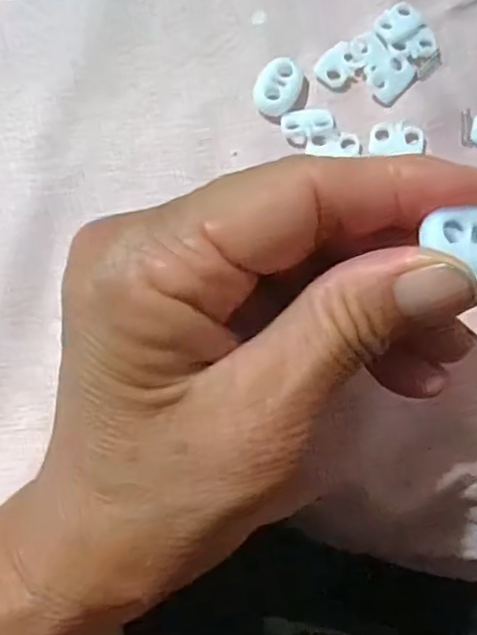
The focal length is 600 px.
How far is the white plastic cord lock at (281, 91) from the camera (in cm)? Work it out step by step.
Edges: (278, 57), (278, 117)
Real size ≈ 2.1 cm
Size in the image = 117 − 57 = 60 px
Depth = focal length × real size / size in the image = 600 × 2.1 / 60 = 21.0 cm
